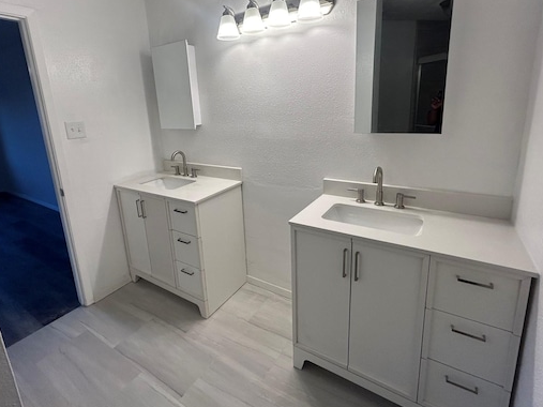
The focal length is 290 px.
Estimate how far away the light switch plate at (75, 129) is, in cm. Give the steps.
Edge pixels: (65, 130), (85, 130)
Real span ≈ 14.1 cm
Span in pixels = 85 - 65 = 20 px
Depth = focal length × real span / span in pixels = 290 × 14.1 / 20 = 204.4 cm
